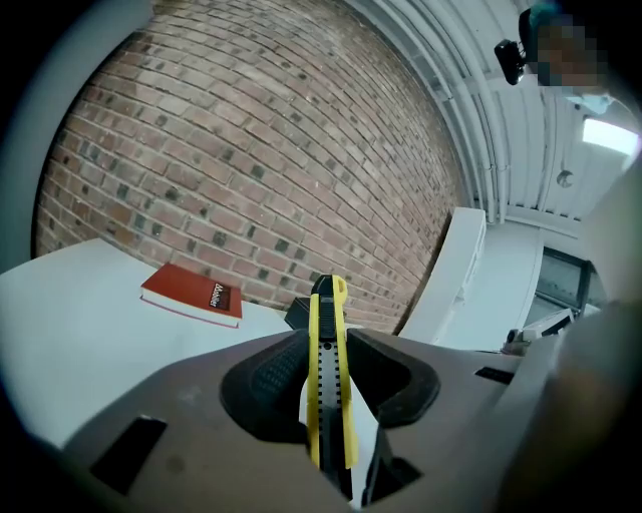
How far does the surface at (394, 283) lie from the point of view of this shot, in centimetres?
90.5
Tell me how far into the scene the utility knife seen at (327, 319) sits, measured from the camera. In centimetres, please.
10.9
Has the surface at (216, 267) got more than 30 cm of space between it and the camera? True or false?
true
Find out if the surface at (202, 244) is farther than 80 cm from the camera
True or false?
false
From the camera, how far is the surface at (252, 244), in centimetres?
45.2
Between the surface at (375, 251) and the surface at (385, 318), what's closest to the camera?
surface at (375, 251)
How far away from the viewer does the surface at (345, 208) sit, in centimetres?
58.3
